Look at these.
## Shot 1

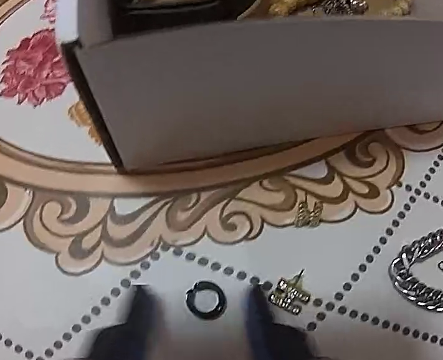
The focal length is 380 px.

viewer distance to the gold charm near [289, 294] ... 0.128 metres
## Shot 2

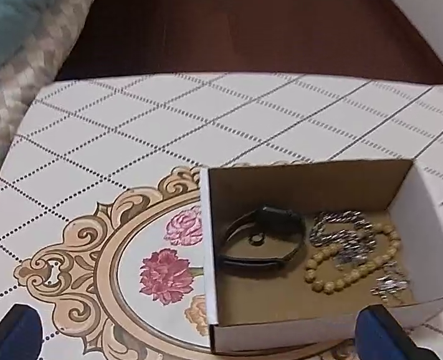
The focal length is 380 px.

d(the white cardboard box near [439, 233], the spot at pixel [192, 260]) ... 0.196 metres
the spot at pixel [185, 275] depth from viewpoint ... 0.299 metres
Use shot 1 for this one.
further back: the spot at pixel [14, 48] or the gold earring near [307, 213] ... the spot at pixel [14, 48]
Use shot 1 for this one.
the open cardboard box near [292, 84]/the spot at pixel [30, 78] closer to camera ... the open cardboard box near [292, 84]
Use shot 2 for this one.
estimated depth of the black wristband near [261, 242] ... 0.313 metres
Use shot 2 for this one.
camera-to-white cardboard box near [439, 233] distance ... 0.248 metres
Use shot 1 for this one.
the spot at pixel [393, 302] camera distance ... 0.128 metres
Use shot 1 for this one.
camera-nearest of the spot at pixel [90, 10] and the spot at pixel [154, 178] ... the spot at pixel [90, 10]
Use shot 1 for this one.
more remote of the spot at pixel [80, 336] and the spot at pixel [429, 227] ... the spot at pixel [429, 227]
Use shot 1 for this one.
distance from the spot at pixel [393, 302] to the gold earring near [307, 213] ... 0.048 metres
